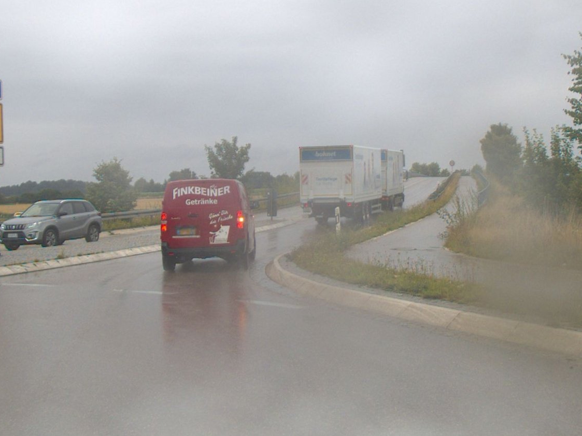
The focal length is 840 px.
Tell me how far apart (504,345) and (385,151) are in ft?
125

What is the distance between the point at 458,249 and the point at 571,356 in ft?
37.5

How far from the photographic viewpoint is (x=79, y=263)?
21.3m

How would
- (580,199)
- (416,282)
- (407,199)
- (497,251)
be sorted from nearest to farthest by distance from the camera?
(416,282)
(497,251)
(580,199)
(407,199)

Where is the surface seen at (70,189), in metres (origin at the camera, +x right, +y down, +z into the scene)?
(-5.69, -0.71, 21.84)

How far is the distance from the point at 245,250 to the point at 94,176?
34.1 meters

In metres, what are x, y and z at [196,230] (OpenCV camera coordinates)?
(-1.96, 0.25, 17.53)

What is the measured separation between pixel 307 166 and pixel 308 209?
190 cm

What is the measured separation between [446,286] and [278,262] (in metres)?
7.48

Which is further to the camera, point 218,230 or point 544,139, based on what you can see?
point 544,139

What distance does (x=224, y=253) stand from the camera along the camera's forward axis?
56.8 feet

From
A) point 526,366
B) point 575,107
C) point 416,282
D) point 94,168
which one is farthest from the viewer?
point 94,168

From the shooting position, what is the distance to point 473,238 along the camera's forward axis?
773 inches

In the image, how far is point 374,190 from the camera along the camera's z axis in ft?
139

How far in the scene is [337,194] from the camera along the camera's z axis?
37.8 m

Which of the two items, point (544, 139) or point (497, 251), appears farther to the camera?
point (544, 139)

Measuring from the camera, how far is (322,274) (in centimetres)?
1457

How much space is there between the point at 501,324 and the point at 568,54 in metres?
10.9

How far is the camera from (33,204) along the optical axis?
2150cm

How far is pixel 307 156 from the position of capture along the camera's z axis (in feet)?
125

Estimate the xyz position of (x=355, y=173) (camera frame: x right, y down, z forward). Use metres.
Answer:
(2.94, -1.91, 37.78)

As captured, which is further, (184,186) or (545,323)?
(184,186)

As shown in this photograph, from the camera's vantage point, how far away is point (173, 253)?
56.8 feet
